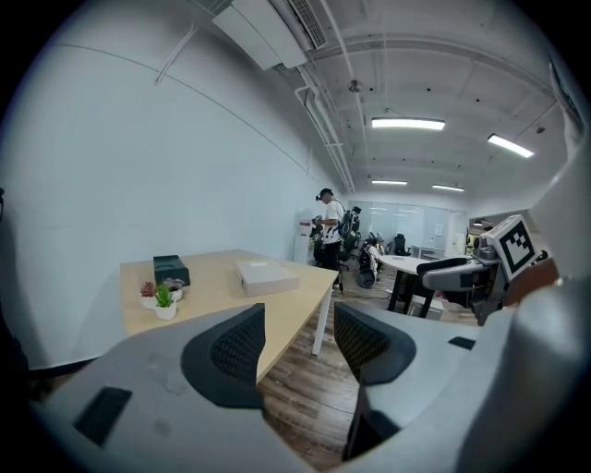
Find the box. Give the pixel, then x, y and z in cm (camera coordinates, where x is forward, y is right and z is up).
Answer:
[267, 276], at (55.1, -12.2, -16.9)

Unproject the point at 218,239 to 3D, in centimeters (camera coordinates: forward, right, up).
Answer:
(112.3, -68.8, -3.6)

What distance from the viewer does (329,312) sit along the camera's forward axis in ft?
4.996

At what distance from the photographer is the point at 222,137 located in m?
0.982

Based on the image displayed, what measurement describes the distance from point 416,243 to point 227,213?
6132 millimetres

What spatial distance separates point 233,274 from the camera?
0.664m

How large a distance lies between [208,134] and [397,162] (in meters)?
5.415

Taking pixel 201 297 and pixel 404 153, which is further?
pixel 404 153

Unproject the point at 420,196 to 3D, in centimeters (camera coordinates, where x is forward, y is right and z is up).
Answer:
(423.4, 475.9, 152.0)

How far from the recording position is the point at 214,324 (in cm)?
6.2

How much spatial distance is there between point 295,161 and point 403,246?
4883 mm

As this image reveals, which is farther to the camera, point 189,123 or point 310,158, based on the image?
point 310,158

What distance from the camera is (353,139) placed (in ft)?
11.021

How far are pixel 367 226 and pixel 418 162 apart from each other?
301.5cm

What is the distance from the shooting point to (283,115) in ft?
5.494

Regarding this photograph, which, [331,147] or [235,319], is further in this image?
[331,147]

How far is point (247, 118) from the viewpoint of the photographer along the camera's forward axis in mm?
1169

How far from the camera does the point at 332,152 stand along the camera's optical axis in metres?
2.622
